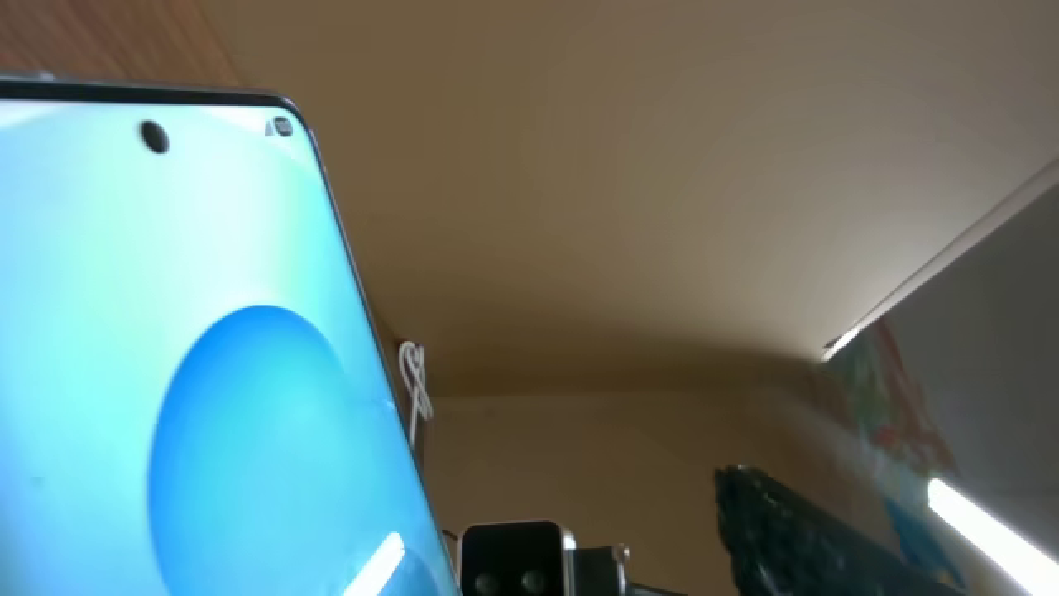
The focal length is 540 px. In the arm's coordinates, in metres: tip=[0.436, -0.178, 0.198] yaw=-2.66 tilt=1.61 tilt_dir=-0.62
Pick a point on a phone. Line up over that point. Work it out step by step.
Phone: pixel (207, 466)
Going straight down, the gripper lands at: (387, 498)
Gap right in the image ≈ -0.017 m
Gap up in the image ≈ -0.037 m (as if seen from straight overhead; perspective puts the point's pixel above the landing spot)
Image right, in the arm's axes = (cos(yaw), sin(yaw)) = (cos(-2.66), sin(-2.66)) = (-0.886, -0.463)
Image up, in the arm's axes = (-sin(yaw), cos(yaw)) = (0.463, -0.886)
Move = gap right · image right + gap up · image up = -0.017 · (-0.886, -0.463) + (-0.037) · (0.463, -0.886) = (-0.002, 0.041) m
New position = tip + move = (0.436, -0.178) + (-0.002, 0.041) = (0.434, -0.137) m
Distance to move = √((-0.002)² + 0.041²) = 0.041 m
Lined up before the move (within 0.02 m)? 0.041 ≥ 0.02, so no
